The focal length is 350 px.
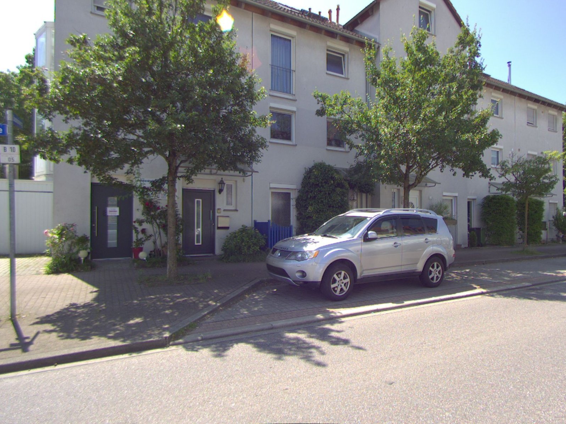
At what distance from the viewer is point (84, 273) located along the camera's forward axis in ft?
26.4

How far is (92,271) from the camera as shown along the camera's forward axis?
823 centimetres

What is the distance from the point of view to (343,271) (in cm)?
652

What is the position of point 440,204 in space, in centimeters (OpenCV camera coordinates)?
(690, -32, 1485)

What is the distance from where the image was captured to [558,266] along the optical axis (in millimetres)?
10188

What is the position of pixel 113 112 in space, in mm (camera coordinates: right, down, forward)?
(-3060, -1732, 6500)

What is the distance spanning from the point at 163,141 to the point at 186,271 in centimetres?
294

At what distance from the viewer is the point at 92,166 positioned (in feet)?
22.3

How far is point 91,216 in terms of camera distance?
10.0m

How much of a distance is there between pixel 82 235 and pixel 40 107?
427 cm

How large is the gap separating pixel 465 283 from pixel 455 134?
145 inches

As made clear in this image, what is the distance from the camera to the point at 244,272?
8303mm

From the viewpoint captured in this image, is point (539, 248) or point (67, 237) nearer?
point (67, 237)

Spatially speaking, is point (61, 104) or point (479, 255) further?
point (479, 255)

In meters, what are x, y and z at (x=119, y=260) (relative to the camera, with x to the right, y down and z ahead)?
(-4.42, 1.27, 9.72)

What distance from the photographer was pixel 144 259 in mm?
9416

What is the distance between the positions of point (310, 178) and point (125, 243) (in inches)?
238

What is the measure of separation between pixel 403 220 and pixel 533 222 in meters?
13.6

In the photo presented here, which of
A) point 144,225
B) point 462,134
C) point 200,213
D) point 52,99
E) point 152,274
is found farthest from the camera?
point 200,213

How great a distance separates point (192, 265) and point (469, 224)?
14.9 meters

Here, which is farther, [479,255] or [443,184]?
[443,184]

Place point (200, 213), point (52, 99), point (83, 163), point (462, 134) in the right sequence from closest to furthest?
1. point (52, 99)
2. point (83, 163)
3. point (462, 134)
4. point (200, 213)

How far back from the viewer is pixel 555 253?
13.6 meters
